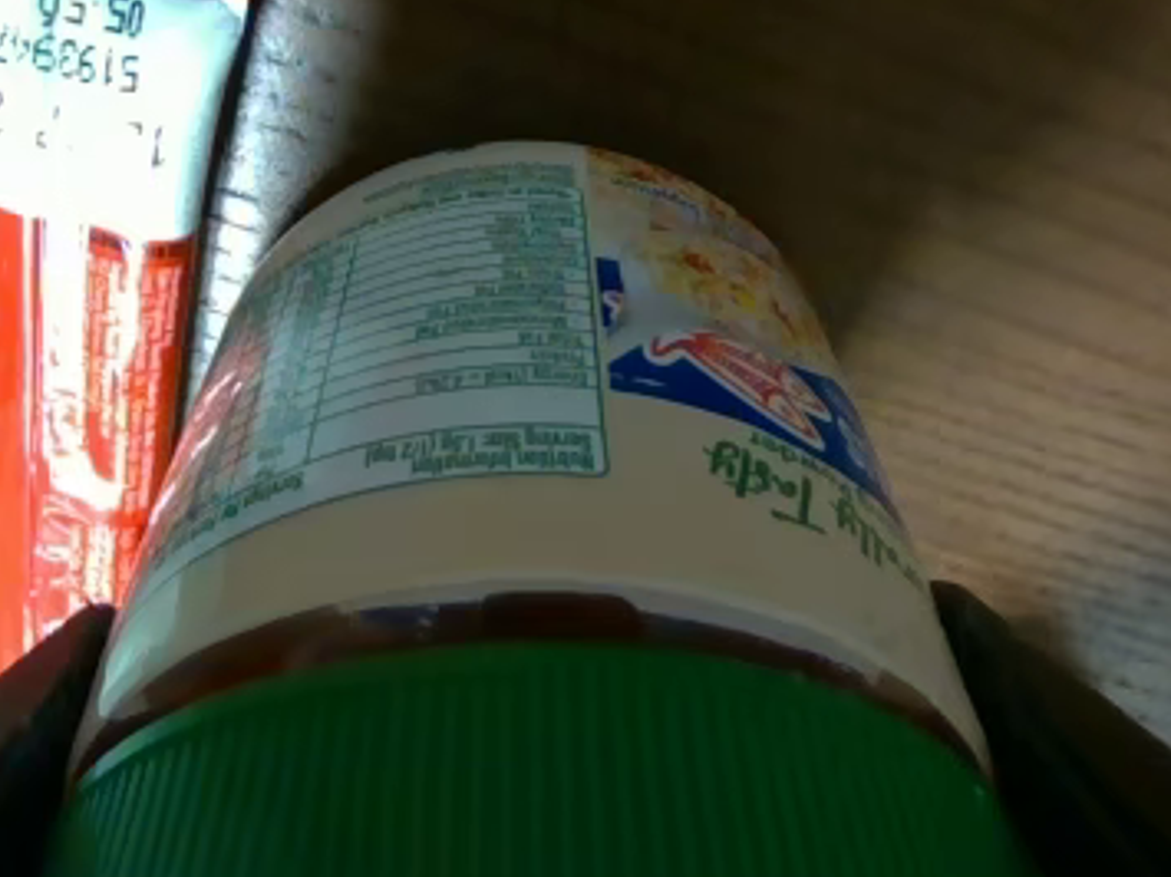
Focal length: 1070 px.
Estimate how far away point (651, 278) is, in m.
0.09
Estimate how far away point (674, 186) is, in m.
0.11
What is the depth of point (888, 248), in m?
0.12
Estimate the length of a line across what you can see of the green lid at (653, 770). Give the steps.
True size: about 5.5 cm
Edges: (94, 769), (975, 772)
Size in the image = sqrt((975 - 94)^2 + (772 - 769)^2) = 881 px
